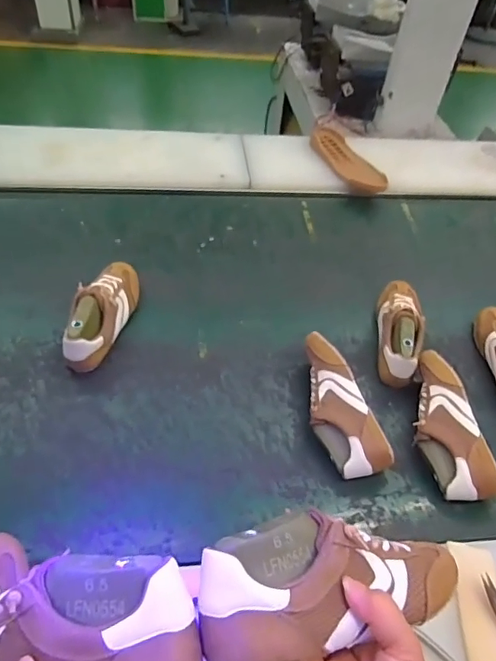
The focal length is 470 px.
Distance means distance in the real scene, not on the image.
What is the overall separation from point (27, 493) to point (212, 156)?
0.901 metres

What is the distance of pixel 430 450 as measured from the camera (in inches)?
28.36

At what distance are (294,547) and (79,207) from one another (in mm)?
962

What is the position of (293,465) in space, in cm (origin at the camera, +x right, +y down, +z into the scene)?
(6.9, 20.7, 72.4)

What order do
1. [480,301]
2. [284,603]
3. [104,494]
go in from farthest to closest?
[480,301] → [104,494] → [284,603]

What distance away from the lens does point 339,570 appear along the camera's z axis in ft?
1.154

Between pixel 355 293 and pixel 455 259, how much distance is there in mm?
279

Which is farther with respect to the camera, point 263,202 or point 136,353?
point 263,202

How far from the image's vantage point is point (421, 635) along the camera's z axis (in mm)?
531

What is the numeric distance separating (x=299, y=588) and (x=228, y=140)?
3.865ft

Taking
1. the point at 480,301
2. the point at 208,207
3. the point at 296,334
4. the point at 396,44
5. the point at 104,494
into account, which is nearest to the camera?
the point at 104,494

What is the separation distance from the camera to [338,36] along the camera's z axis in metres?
1.462

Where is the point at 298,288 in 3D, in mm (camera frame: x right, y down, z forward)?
(107, -89, 1002)

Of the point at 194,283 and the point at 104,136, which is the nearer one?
the point at 194,283

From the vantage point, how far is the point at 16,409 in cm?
74.0

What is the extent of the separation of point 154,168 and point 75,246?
0.326 metres

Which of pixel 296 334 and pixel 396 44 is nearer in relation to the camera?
pixel 296 334

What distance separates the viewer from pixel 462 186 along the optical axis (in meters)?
1.379

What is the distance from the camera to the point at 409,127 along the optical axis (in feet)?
4.762

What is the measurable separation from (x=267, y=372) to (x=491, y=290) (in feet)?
1.835

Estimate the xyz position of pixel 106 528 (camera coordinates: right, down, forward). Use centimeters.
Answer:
(-18.8, 26.3, 63.0)

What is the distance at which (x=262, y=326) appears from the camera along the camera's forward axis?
915mm

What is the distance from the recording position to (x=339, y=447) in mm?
703
